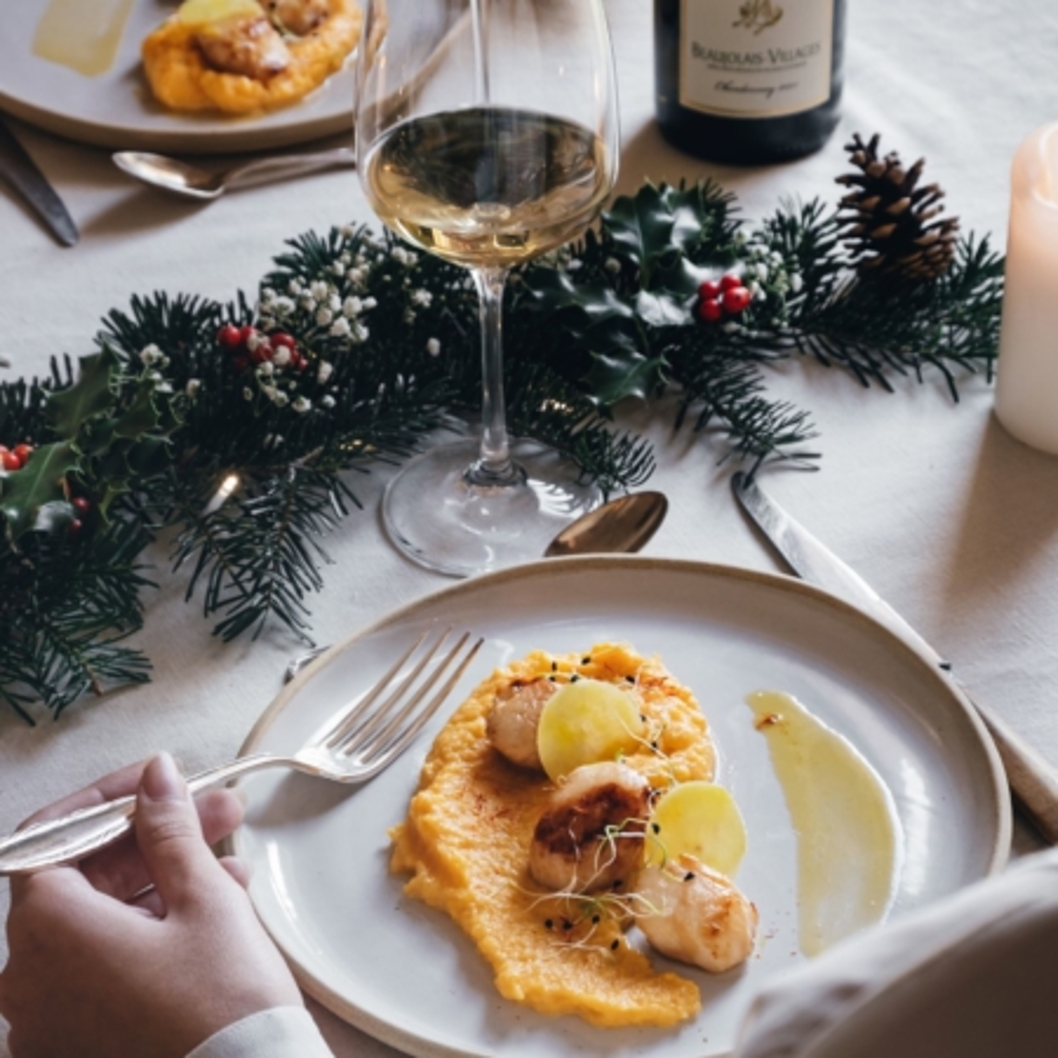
Operator: How far does the camera sit from the sauce smear on plate near <831, 821>?
Robot: 0.718 m
Operator: Tell me the distance between the camera and the butternut squash puree near <499, 833>.
Robot: 0.715 m
Operator: the depth at the sliced potato round near <586, 727>?
Robot: 0.723 m
Operator: The silver spoon near <579, 539> to the seared scallop with sauce near <591, 828>, how far?
Robot: 0.184 m
Operator: Taking depth into account, what's the distance between the sauce smear on plate near <831, 821> and the sliced potato round near <586, 727>?
Robot: 0.082 m
